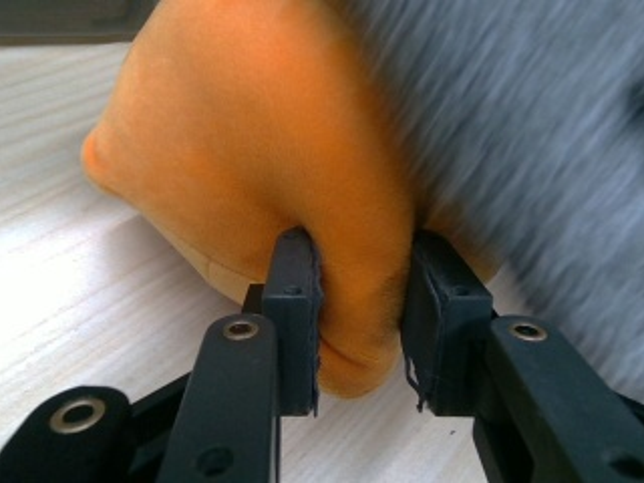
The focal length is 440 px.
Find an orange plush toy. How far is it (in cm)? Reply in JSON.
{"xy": [242, 145], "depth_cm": 11.4}
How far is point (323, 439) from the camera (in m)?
0.15
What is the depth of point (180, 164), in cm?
12.4
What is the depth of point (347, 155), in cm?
8.8
